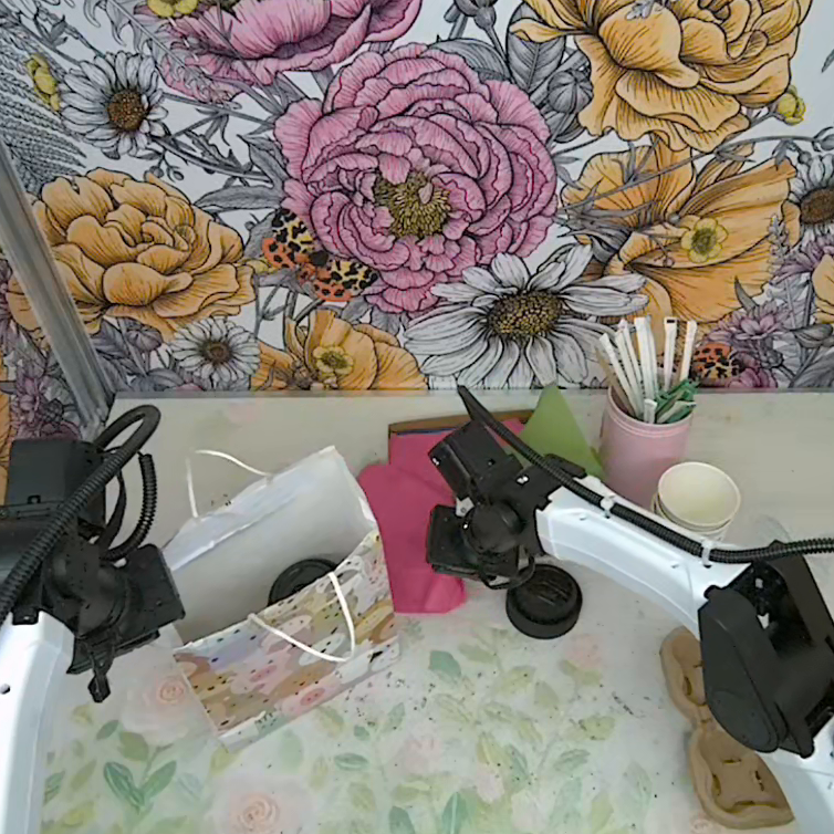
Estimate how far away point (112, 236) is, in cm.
106.7
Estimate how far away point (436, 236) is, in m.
1.074
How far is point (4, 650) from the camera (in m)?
0.446
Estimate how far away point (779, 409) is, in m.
1.241
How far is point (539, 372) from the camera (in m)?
1.253
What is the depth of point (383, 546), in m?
0.776
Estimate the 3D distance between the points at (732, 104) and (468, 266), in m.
0.366
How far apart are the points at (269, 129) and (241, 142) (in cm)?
3.6
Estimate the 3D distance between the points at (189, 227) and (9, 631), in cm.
73.3
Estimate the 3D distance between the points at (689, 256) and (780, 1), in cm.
31.1
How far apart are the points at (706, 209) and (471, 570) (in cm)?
54.6
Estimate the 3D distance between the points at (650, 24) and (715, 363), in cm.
50.6
